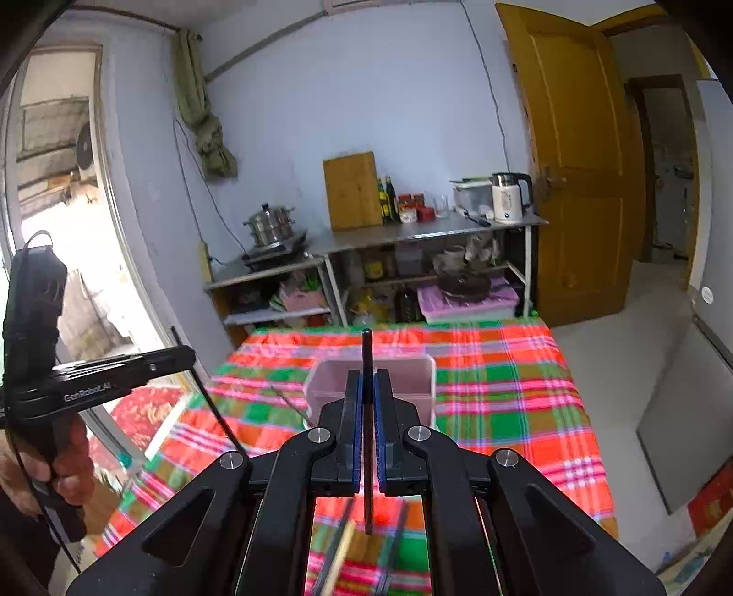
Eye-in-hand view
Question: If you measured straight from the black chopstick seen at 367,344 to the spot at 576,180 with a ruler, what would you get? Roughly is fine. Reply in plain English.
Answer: The distance separating the black chopstick seen at 367,344 and the spot at 576,180 is roughly 1.6 m.

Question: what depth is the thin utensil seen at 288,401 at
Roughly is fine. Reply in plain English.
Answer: The thin utensil seen at 288,401 sits 0.5 m from the camera.

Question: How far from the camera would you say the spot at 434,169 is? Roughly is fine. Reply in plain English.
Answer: The estimated depth of the spot at 434,169 from the camera is 1.5 m.

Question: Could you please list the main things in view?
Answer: Grippers, thin sticks, pale pink container, checked tablecloth, pot, cutting board, kettle, bottles, shelves, door

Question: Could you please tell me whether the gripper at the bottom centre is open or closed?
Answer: Closed on a thin dark stick

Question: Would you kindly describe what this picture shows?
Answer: Two black grippers, one of them hand-held at the left, are working with thin sticks above a table with a colourful checked cloth and a pale pink container, in a room with kitchenware along the back wall.

